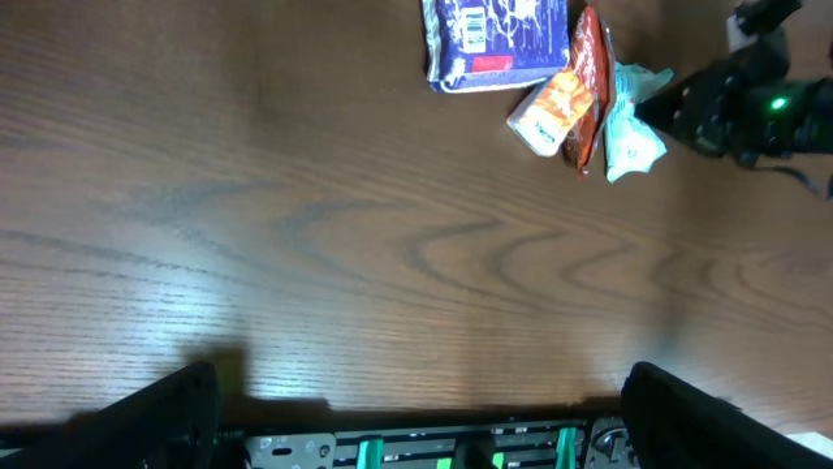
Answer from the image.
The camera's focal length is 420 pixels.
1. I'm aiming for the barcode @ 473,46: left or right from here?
Right.
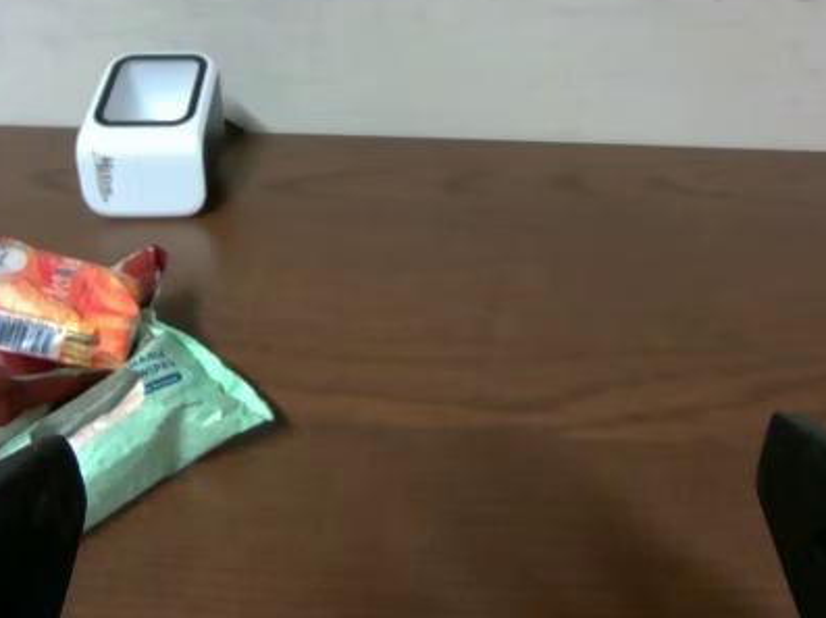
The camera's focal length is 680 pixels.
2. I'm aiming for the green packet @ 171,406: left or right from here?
Left.
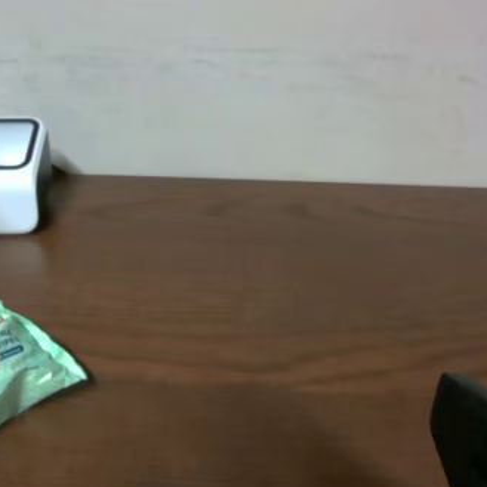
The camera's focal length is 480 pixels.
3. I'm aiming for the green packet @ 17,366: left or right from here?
Left.
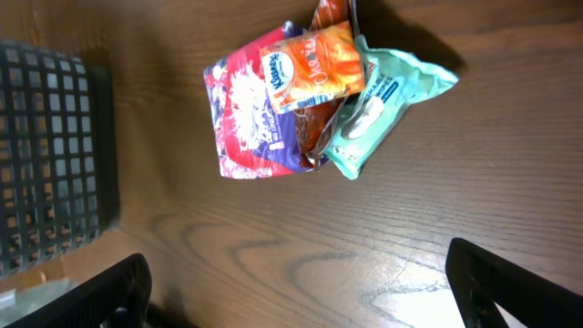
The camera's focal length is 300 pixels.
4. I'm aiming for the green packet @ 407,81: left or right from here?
Right.
